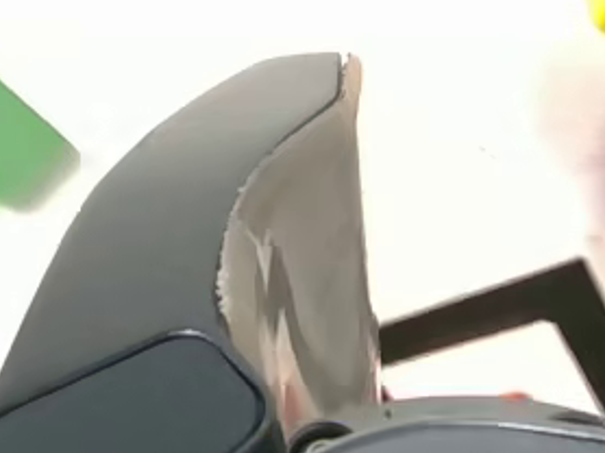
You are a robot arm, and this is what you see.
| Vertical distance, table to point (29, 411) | 16.4cm. |
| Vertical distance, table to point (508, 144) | 0.0cm. |
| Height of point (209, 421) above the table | 16.4cm. |
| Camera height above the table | 21.1cm. |
